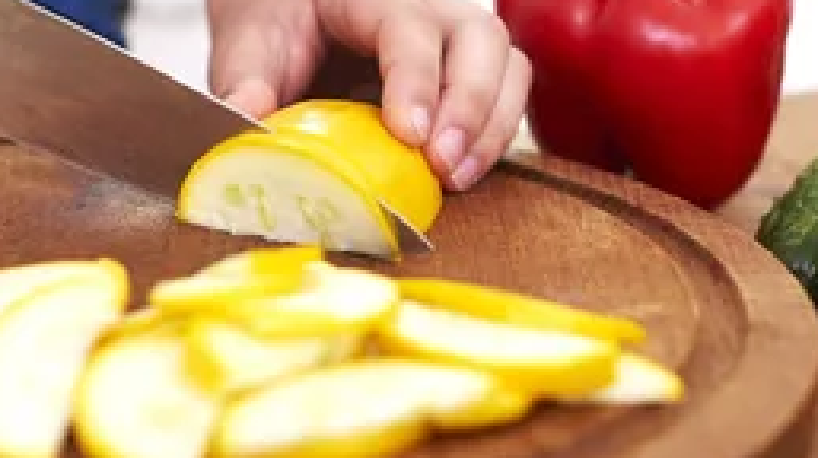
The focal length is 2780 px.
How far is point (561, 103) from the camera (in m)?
0.832
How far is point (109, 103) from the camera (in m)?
0.725
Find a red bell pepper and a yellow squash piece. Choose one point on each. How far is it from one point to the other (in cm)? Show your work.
Red bell pepper: at (650, 39), depth ~ 80.3 cm
Yellow squash piece: at (345, 418), depth ~ 59.2 cm
Gap in the image plane ~ 13.4 cm
Depth gap = 80.3 - 59.2 = 21.1 cm
Straight-line distance = sqrt(gap in the image plane**2 + depth gap**2) = sqrt(13.4**2 + 21.1**2) = 25.0 cm
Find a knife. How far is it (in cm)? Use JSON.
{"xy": [1, 52], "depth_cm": 71.3}
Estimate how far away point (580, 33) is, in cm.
82.0
